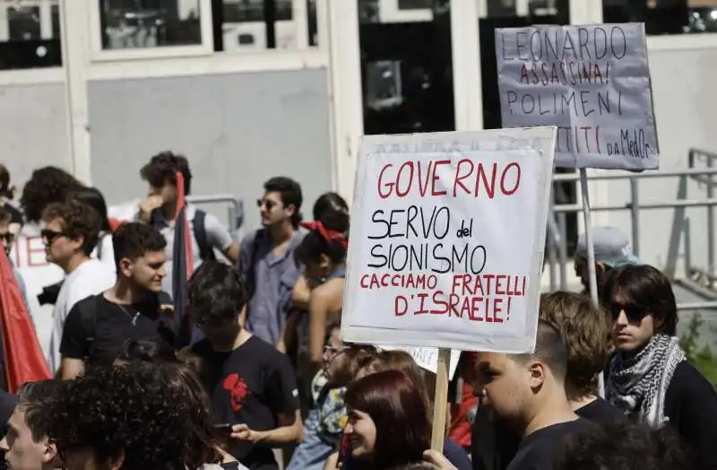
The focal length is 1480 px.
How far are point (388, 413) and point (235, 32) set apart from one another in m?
7.46

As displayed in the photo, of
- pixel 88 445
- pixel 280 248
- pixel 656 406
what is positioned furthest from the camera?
pixel 280 248

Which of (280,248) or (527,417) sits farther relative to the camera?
(280,248)

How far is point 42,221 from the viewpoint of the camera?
337 inches

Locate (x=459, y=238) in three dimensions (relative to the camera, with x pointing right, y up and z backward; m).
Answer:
(0.32, -0.01, -4.72)

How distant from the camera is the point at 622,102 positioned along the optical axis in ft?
21.4

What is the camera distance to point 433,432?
14.6 feet

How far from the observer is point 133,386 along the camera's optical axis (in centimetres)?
370

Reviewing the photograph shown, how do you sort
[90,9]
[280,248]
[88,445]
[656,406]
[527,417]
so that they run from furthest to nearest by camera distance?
[90,9] → [280,248] → [656,406] → [527,417] → [88,445]

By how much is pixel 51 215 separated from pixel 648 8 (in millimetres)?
6223

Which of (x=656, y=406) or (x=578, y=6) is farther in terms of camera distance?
(x=578, y=6)

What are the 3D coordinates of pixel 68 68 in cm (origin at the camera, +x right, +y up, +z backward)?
(-231, 132, -1179)

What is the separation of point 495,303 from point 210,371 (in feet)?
7.61

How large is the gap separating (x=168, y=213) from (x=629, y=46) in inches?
136

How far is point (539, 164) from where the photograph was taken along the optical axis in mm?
4578

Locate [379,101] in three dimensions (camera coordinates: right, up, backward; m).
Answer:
(0.17, 1.08, -12.05)

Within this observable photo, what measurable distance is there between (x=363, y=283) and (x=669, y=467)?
2.01 metres

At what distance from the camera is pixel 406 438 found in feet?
15.9

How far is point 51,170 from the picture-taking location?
365 inches

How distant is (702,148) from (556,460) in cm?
898

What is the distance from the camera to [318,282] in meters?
8.15

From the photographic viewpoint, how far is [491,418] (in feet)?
16.6

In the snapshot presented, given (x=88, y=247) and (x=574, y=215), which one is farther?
(x=574, y=215)
